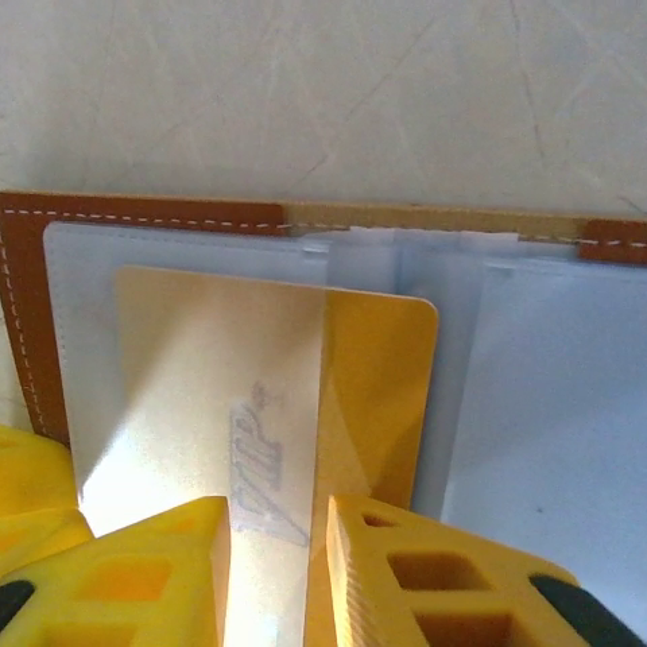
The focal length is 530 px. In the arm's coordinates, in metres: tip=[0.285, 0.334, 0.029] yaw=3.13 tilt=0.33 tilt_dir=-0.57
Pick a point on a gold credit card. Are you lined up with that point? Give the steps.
Gold credit card: at (376, 392)
Spot straight below the gripper: (284, 509)
Error right in the picture ~ 0.016 m
Error up in the picture ~ 0.025 m
Picture right, in the arm's axes = (cos(yaw), sin(yaw)) = (cos(3.13), sin(3.13)) = (-1.000, 0.012)
Picture up, in the arm's axes = (-sin(yaw), cos(yaw)) = (-0.012, -1.000)
Move = error right * picture right + error up * picture up = 0.016 * (-1.000, 0.012) + 0.025 * (-0.012, -1.000) = (-0.016, -0.025) m
New position = tip + move = (0.285, 0.334) + (-0.016, -0.025) = (0.269, 0.309) m
Distance to move = sqrt((-0.016)**2 + (-0.025)**2) = 0.030 m
Lined up (within 0.02 m)? 0.030 >= 0.02, so no
